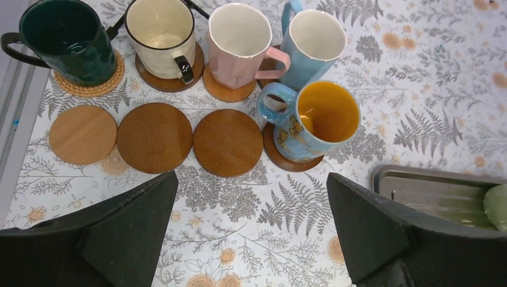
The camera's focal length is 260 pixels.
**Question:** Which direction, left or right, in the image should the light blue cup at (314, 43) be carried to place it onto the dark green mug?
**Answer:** left

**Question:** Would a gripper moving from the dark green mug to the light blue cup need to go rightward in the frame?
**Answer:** yes

